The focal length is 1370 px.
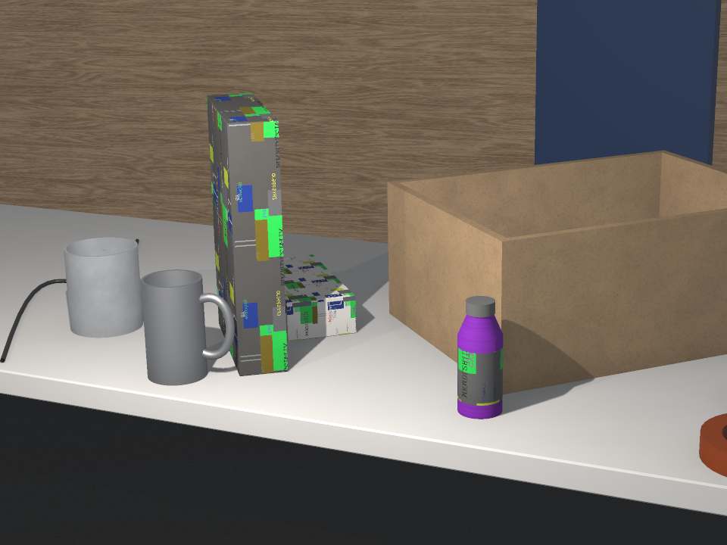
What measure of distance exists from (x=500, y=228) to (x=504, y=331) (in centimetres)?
32.5

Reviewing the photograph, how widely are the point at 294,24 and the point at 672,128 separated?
57.19 inches

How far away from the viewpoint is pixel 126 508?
112.45 inches

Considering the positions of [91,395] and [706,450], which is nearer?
[706,450]

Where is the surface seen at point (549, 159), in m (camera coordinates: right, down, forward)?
(0.522, -0.318, 3.858)

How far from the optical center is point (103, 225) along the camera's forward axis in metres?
2.168

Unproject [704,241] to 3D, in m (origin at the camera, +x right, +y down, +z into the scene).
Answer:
(0.376, -0.034, 1.513)

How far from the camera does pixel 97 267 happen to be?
1.637 m

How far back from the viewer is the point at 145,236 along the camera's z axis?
6.897ft

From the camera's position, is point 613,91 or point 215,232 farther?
point 613,91

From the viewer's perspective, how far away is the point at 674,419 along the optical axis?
1391 millimetres

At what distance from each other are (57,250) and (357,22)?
2.650 m

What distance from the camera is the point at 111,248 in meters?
1.719

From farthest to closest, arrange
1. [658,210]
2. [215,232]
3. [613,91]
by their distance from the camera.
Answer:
[613,91]
[658,210]
[215,232]

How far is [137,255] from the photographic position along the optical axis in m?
1.676

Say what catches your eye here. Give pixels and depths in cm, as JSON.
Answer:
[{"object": "box", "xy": [316, 300], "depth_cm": 163.3}]

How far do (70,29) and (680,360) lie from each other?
364.8 centimetres

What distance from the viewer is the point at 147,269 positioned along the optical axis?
193.3 cm
